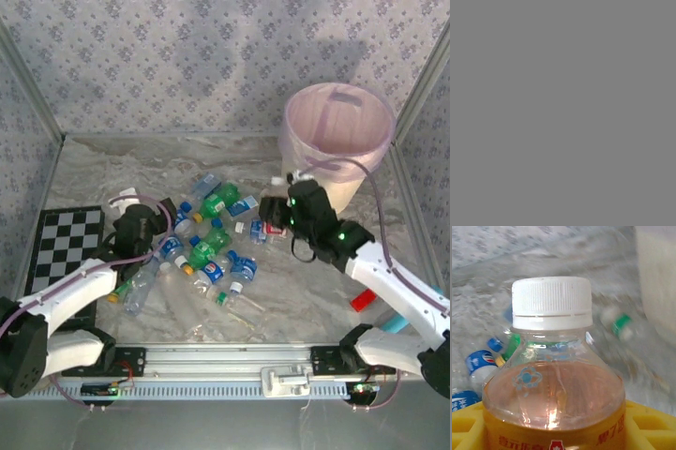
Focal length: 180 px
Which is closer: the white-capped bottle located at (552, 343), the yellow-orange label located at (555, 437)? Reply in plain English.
The yellow-orange label is in front.

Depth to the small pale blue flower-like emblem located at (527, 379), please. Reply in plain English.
That's 6.8 cm.

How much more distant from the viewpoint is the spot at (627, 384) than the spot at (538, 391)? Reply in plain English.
By about 22.8 cm.

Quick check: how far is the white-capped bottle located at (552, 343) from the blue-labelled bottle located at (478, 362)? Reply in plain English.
Just about 31.3 cm.

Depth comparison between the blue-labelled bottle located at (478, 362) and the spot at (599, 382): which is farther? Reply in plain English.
the blue-labelled bottle located at (478, 362)

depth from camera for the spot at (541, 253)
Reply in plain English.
It's 50.5 cm away.

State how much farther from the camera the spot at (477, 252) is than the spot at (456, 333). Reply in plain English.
Around 10.9 cm deeper.

